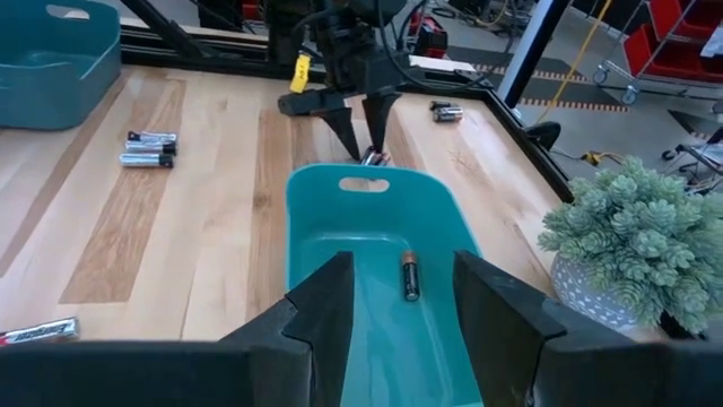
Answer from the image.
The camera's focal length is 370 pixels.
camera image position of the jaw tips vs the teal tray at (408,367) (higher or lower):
Higher.
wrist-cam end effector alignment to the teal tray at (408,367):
2.2 cm to the right; 16.1 cm down.
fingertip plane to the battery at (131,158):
27.9 cm.
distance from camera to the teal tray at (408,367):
28.2 cm.
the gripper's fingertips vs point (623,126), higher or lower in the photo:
Lower.
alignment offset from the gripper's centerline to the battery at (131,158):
25.8 cm to the left; 3.3 cm down.
